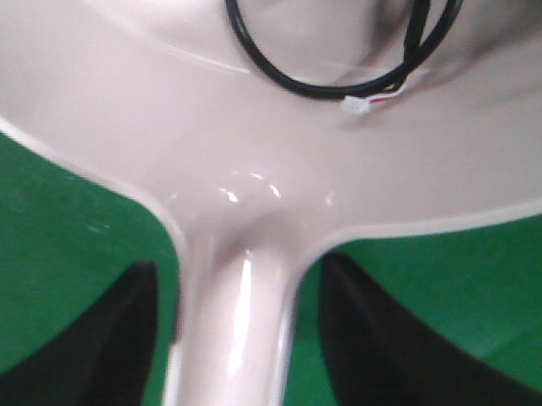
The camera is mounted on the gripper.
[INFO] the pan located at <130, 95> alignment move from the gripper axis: Left 2.8 centimetres, then up 4.0 centimetres.
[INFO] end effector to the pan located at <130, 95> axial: 3.1 centimetres.
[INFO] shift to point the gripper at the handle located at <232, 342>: Left 0.1 centimetres, then down 1.0 centimetres.
